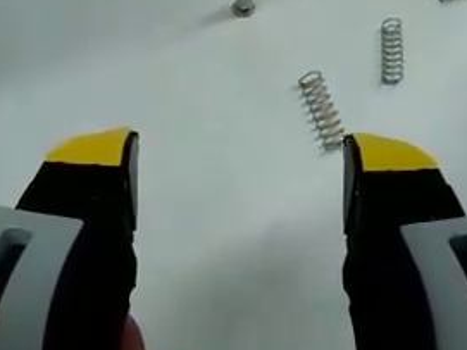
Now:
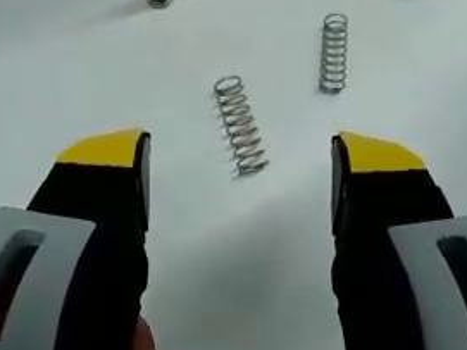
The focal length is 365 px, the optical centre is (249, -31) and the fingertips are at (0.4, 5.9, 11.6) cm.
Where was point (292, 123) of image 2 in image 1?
[360, 109]
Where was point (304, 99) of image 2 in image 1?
[369, 89]
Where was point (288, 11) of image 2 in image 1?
[349, 17]
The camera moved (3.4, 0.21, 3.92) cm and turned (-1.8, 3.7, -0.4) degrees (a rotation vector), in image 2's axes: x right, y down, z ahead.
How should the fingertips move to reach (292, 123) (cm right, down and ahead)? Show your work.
Same point in image 1: (360, 109)
Lens distortion: too large to triangulate
Depth by eye ~ 18.1 cm
Right of the camera ~ 2.3 cm
Down from the camera ~ 8.2 cm
From the fingertips = (right, down, depth) - fingertips = (2.3, 8.2, 18.1) - (0.4, 5.9, 11.6) = (1.9, 2.3, 6.5) cm
Between the fingers? no
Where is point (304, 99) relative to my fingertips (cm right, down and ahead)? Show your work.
Same point in image 1: (369, 89)
Lens distortion: too large to triangulate
Depth by eye ~ 19.2 cm
Right of the camera ~ 3.0 cm
Down from the camera ~ 7.2 cm
From the fingertips = (right, down, depth) - fingertips = (3.0, 7.2, 19.2) - (0.4, 5.9, 11.6) = (2.6, 1.3, 7.6) cm
Between the fingers? no
